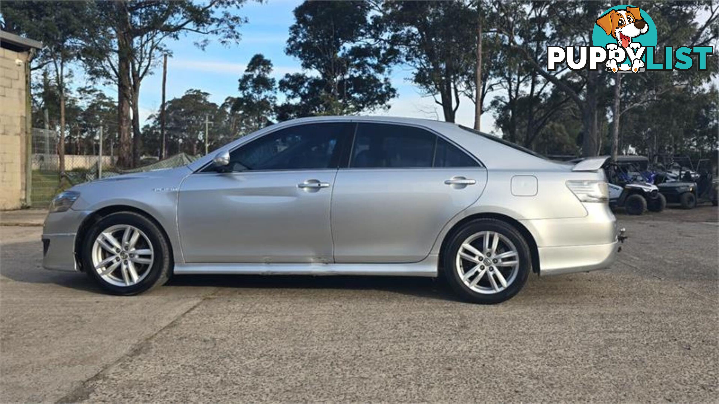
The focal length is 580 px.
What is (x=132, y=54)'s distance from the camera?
3053 cm

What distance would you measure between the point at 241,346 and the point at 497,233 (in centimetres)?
231

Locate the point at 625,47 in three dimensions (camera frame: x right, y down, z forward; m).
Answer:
(10.52, -6.14, 22.80)

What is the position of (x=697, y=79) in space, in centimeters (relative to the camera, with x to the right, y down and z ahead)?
(1654, -599, 2816)

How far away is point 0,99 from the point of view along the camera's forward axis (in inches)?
539

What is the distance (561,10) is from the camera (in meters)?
29.2

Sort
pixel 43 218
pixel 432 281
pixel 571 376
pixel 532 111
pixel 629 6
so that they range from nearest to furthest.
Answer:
pixel 571 376 < pixel 432 281 < pixel 43 218 < pixel 629 6 < pixel 532 111

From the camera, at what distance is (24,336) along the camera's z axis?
4.15 meters

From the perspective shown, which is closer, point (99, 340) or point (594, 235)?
point (99, 340)

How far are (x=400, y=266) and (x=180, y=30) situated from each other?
29.7 m

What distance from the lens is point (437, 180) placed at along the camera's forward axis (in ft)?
16.3

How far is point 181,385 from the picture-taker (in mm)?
3289

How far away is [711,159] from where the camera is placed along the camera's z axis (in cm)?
2973

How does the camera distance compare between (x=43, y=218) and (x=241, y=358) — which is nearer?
(x=241, y=358)

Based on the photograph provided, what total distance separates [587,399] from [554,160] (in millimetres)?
2798

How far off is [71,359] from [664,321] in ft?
14.0

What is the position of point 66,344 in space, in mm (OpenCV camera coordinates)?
(-2018, 986, 3971)

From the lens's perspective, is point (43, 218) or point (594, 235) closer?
point (594, 235)

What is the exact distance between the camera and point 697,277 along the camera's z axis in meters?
6.17

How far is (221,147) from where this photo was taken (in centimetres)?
536

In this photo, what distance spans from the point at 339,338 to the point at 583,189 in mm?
2476

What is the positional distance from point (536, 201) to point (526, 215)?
0.49 ft

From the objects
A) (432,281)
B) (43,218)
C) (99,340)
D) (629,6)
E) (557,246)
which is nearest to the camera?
(99,340)
